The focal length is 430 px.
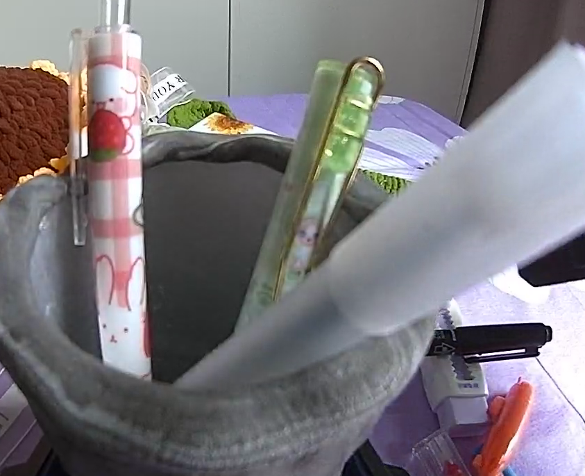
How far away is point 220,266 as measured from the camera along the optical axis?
100 millimetres

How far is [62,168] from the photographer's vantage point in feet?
0.663

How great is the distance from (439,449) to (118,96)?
0.498ft

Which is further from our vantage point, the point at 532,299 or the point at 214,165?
the point at 532,299

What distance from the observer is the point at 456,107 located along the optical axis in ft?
2.844

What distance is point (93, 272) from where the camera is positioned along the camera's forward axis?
7.5 cm

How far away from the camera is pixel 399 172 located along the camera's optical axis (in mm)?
319

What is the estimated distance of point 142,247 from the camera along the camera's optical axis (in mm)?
77

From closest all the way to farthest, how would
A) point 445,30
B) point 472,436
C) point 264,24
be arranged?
point 472,436 < point 264,24 < point 445,30

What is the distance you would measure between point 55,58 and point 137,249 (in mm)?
541

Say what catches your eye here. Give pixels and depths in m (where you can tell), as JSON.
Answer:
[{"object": "grey pen pot", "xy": [207, 418], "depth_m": 0.038}, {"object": "green pen", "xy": [322, 182], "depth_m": 0.069}, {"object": "frosted tube", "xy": [450, 238]}, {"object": "pink checked pen", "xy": [119, 196], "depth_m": 0.071}]

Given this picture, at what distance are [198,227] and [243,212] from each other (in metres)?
0.011

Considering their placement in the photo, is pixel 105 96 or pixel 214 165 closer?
pixel 105 96

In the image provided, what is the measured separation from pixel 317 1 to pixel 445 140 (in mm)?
349

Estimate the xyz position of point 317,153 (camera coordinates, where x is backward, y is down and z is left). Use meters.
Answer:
(-0.068, -0.014, -0.004)

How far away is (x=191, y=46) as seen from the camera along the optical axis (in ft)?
1.829

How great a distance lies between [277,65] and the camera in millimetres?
638

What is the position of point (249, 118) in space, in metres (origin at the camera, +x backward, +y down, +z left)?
(-0.372, -0.108, 0.035)
